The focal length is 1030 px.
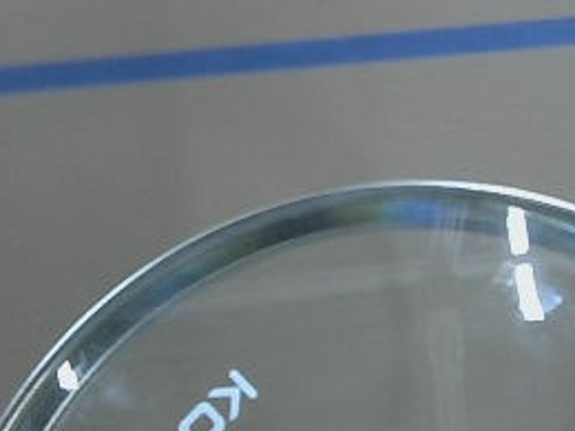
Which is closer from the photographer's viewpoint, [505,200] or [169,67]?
[505,200]

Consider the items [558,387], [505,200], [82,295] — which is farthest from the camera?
[82,295]

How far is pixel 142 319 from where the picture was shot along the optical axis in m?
0.211

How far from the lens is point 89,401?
21.1 centimetres

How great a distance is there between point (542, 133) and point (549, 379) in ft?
0.460

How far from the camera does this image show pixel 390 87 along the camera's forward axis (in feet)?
1.182

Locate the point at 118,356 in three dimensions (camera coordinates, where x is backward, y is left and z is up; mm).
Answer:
(-212, 34, -29)

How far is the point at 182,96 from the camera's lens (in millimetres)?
366

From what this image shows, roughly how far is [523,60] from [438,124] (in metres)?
0.038

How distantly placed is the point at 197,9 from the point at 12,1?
6.7 centimetres

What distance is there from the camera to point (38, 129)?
1.211 feet

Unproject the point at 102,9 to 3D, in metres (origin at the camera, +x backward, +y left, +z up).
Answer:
(-0.373, 0.066, 0.074)

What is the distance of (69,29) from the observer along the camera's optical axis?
1.223ft

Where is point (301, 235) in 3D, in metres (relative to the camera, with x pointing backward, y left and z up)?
(-0.212, -0.003, -0.004)

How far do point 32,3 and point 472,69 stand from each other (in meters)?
0.159

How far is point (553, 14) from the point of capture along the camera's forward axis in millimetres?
358

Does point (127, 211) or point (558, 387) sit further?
point (127, 211)

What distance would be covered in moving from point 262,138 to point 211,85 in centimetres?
2.7

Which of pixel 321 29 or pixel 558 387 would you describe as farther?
pixel 321 29

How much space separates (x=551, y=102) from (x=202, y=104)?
12.3 centimetres

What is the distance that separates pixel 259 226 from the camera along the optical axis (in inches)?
8.28

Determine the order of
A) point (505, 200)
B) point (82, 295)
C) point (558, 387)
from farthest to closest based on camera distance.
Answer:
point (82, 295) → point (558, 387) → point (505, 200)

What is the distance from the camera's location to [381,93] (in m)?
0.360
